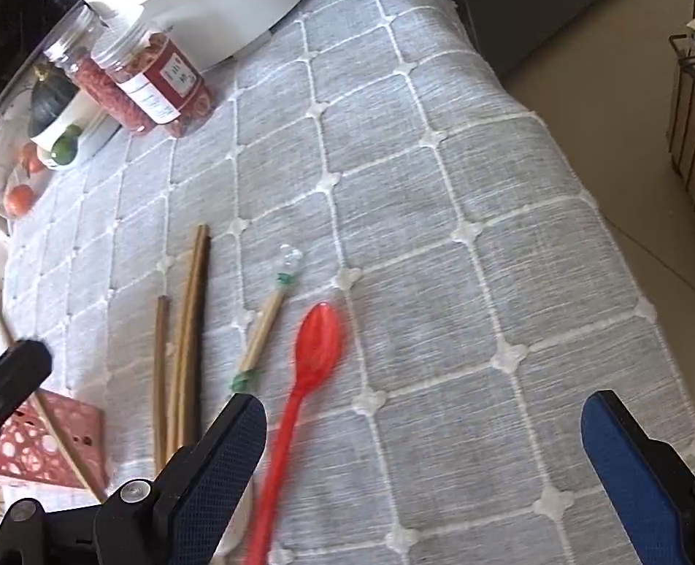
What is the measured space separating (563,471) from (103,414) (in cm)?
31.4

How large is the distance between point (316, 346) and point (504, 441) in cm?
10.6

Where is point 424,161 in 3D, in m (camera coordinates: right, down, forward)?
(0.044, -0.071, 0.253)

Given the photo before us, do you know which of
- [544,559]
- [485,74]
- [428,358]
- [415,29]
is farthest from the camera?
[415,29]

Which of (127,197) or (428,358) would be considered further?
(127,197)

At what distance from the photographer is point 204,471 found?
0.084 metres

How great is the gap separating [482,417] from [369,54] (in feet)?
0.881

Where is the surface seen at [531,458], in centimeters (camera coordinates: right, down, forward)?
(7.6, 7.6, 17.1)

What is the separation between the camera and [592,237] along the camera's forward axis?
19.6 centimetres

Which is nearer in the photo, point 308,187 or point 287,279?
point 287,279

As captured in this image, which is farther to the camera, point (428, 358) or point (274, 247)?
point (274, 247)

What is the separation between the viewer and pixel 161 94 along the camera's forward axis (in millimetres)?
326

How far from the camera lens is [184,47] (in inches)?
13.67

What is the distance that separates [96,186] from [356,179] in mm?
315

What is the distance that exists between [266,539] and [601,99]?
0.659 metres

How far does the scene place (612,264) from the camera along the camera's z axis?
187 mm

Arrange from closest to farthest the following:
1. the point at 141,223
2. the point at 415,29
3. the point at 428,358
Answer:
the point at 428,358 < the point at 415,29 < the point at 141,223

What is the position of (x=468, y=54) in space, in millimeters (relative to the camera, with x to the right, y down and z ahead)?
(78, -158, 273)

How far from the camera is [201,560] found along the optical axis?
74 millimetres

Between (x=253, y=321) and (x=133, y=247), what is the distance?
0.159 m

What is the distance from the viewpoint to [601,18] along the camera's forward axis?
583 millimetres

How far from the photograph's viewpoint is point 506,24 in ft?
1.650

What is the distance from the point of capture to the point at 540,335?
188 millimetres
